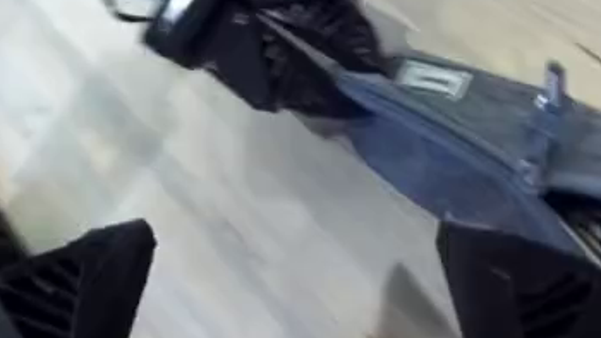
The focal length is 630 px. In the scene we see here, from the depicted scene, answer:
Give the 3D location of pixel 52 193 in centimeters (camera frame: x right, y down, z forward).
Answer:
(-20.8, 2.0, 52.2)

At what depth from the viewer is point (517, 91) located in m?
0.331

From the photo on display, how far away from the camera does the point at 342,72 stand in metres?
0.347

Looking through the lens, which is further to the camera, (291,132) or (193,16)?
(291,132)

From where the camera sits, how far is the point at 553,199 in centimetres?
29.3

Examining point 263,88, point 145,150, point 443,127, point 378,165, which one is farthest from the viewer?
point 145,150

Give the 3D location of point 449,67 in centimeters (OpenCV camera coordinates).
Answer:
(8.3, -5.7, 35.7)

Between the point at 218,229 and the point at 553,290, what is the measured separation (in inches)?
12.96

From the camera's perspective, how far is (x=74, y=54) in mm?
536

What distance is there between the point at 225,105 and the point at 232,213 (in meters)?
0.080

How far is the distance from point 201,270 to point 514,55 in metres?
0.252

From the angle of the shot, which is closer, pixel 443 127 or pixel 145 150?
pixel 443 127

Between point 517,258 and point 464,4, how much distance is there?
10.95 inches

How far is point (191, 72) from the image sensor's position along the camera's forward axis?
480mm

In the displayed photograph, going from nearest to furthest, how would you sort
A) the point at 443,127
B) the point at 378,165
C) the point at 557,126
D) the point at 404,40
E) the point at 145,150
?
the point at 557,126, the point at 443,127, the point at 378,165, the point at 404,40, the point at 145,150

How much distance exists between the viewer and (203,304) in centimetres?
44.3

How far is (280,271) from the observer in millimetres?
421

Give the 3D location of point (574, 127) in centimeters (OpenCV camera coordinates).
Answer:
(12.9, -1.9, 30.0)

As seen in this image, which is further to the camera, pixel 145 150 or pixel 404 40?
pixel 145 150

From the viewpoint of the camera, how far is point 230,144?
45.4 cm

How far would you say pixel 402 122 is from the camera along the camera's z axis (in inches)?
13.42

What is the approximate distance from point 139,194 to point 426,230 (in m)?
0.225

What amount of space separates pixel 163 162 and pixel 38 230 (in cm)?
13.7
